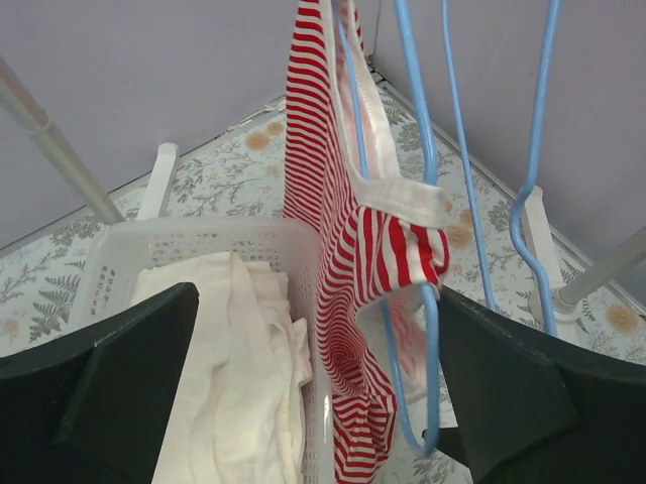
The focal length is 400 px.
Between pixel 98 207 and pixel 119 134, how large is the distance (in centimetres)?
18.7

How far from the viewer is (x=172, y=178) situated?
24.23 inches

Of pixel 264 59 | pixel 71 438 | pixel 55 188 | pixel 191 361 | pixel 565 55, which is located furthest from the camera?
pixel 264 59

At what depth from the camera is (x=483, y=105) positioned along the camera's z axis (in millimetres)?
620

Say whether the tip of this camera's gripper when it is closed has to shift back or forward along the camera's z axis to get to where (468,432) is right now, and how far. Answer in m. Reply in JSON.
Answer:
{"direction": "back", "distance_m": 0.036}

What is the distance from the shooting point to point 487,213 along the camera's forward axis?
60.5 cm

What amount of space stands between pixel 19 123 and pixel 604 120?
62.9 cm

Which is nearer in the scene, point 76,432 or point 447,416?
point 76,432

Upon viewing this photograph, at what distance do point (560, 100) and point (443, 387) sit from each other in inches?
15.91

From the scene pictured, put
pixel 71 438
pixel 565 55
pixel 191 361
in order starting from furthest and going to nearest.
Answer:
pixel 565 55 > pixel 191 361 > pixel 71 438

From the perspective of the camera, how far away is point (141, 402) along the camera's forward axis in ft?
0.34

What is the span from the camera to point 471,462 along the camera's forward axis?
111mm

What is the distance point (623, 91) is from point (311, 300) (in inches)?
17.19

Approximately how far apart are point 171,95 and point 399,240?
0.55 metres

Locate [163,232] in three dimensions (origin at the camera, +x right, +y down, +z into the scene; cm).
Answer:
(-18.0, -1.6, 46.7)

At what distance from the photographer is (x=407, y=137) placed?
26.49 inches

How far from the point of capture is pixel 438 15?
0.60 metres

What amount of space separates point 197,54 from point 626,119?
0.56 metres

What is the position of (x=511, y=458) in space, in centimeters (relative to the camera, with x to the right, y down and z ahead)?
(4.4, 4.8, 8.8)

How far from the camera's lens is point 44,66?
1.480 feet

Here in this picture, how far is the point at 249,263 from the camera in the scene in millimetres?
506

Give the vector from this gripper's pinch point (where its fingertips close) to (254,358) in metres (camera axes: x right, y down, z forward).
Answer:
(-0.064, 0.104, 0.280)

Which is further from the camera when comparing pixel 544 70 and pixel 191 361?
pixel 544 70

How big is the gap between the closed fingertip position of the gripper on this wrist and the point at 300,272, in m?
0.35

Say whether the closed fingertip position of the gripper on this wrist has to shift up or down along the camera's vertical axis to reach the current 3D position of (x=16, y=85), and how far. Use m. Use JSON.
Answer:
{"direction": "up", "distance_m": 0.141}

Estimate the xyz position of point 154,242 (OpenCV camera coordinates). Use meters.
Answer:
(-0.194, -0.004, 0.478)

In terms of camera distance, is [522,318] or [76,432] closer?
[76,432]
